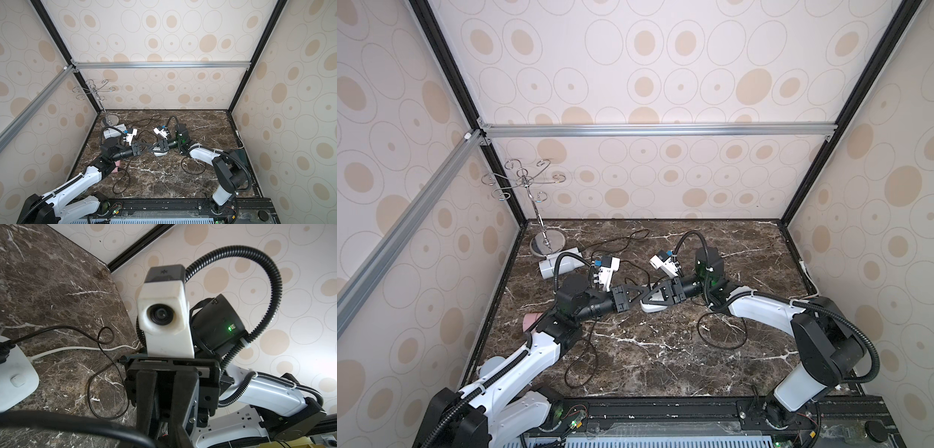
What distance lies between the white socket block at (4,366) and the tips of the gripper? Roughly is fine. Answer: 24 cm.
